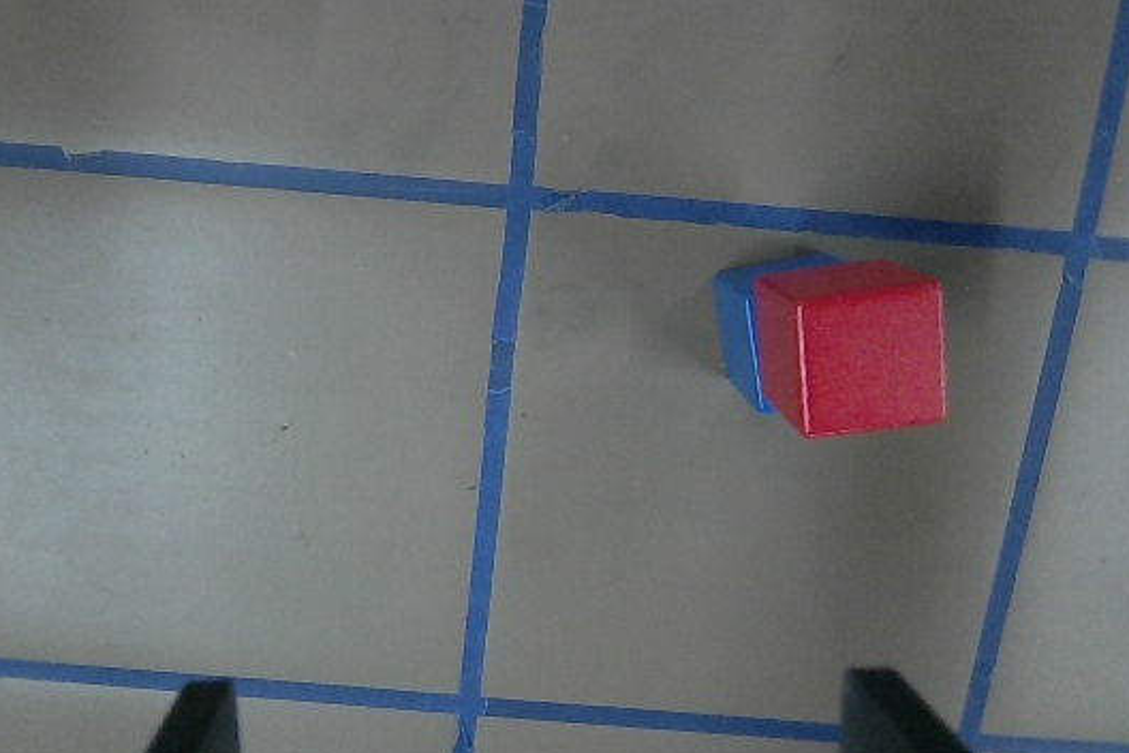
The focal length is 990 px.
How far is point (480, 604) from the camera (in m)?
0.459
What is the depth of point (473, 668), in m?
0.466
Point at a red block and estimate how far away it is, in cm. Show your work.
Position in the image: (852, 332)
Opposite edges: (762, 355), (943, 340)
Size in pixels = sqrt((943 - 762)^2 + (355 - 340)^2) = 182 px
Real size ≈ 6.1 cm
Depth = focal length * real size / size in pixels = 990 * 6.1 / 182 = 33.2 cm
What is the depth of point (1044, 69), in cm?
40.3
